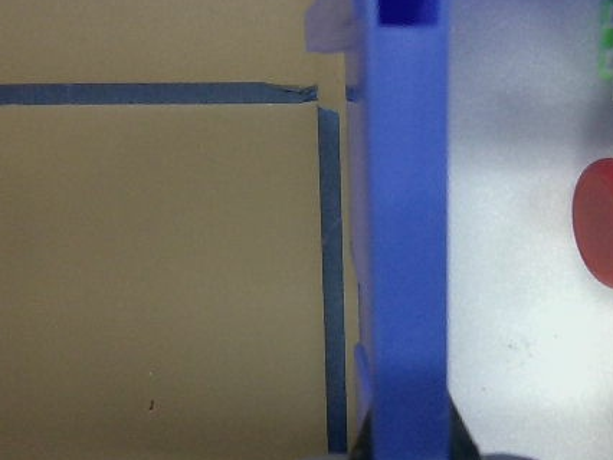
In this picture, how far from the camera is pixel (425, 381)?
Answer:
Approximately 0.104 m.
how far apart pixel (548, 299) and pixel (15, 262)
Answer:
Best guess: 0.258 m.
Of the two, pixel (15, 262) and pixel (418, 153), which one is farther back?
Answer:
That would be pixel (15, 262).
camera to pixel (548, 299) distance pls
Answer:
Approximately 0.271 m.
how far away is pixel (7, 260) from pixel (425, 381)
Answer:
I'd say 0.297 m.
